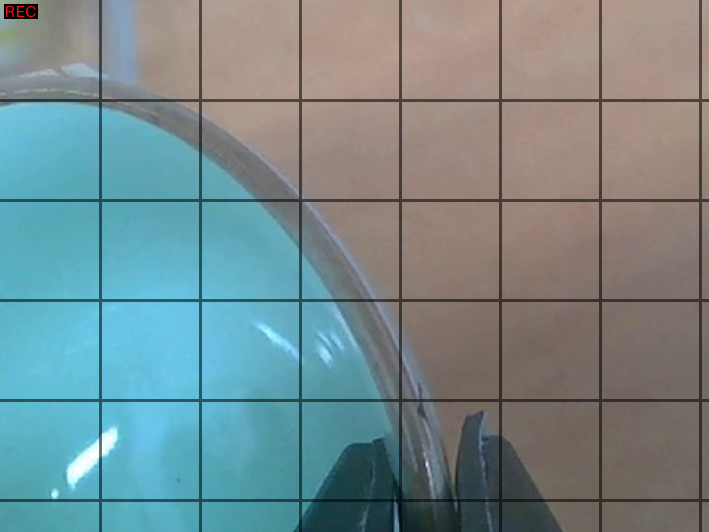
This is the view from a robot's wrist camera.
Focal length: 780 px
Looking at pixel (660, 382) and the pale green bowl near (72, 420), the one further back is pixel (660, 382).
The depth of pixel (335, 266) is 8.7 centimeters.
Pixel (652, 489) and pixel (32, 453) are 21.0 centimeters apart.
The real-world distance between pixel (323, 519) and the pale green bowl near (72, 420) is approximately 8.9 centimeters.
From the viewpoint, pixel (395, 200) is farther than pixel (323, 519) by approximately 26.4 centimeters.
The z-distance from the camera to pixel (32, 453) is 14.8 centimeters.
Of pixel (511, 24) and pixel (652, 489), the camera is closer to pixel (652, 489).
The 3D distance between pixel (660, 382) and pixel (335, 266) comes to 23.8 centimeters.
